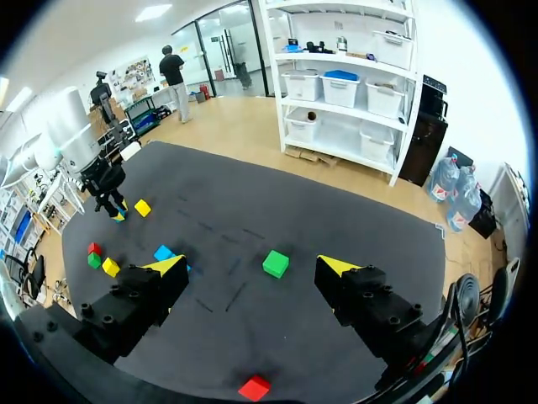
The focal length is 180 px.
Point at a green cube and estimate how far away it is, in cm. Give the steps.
Location: (275, 263)
Opposite edges: (265, 258), (286, 270)
Size in the image = √((286 - 265)² + (270 - 258)²) = 24 px
True size ≈ 3.6 cm
Distance from the camera = focal length · true size / size in the image = 180 · 3.6 / 24 = 27.0 cm
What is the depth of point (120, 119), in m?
2.16
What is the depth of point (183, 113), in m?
2.60
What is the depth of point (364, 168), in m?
1.39
